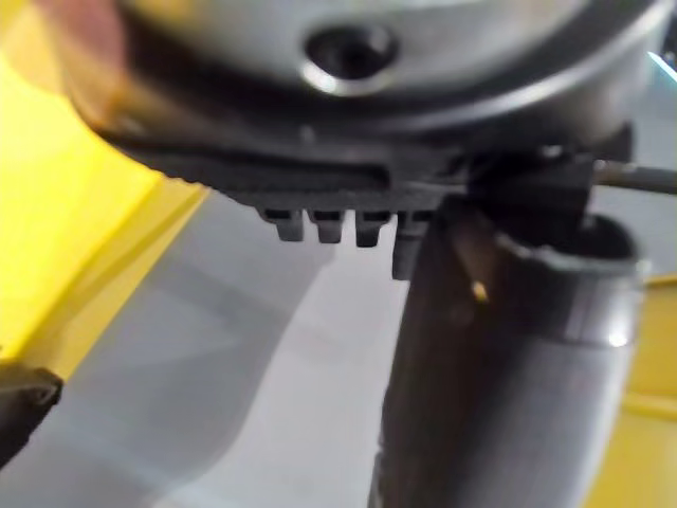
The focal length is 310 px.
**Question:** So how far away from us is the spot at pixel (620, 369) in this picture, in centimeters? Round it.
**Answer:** about 5 centimeters

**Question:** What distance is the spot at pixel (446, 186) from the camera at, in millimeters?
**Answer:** about 63 millimeters

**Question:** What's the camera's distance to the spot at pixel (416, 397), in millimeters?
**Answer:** about 63 millimeters

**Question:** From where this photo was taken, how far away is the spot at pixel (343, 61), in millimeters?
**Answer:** about 46 millimeters

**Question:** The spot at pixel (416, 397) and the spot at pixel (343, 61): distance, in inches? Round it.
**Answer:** about 2 inches

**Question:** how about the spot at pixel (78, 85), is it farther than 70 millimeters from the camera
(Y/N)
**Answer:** N

